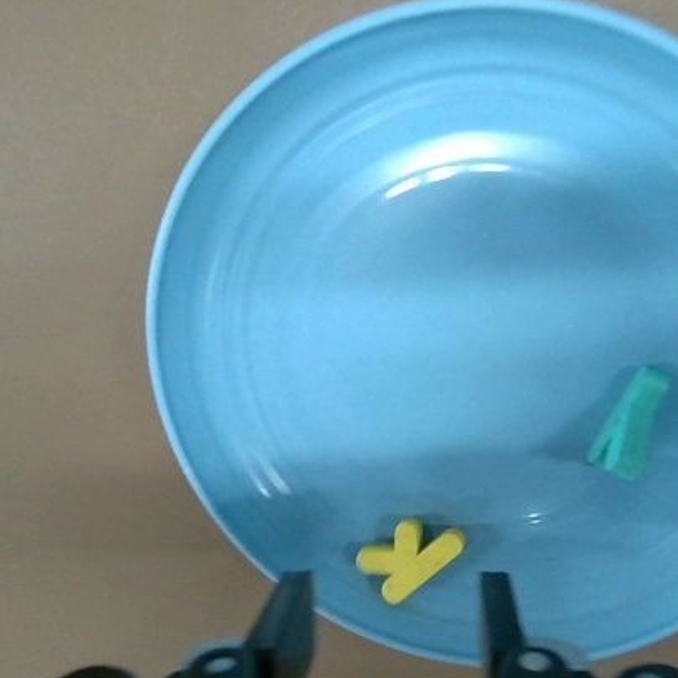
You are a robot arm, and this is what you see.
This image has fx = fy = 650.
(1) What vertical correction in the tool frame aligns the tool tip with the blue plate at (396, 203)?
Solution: 105 mm up.
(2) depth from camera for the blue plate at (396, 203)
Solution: 185 mm.
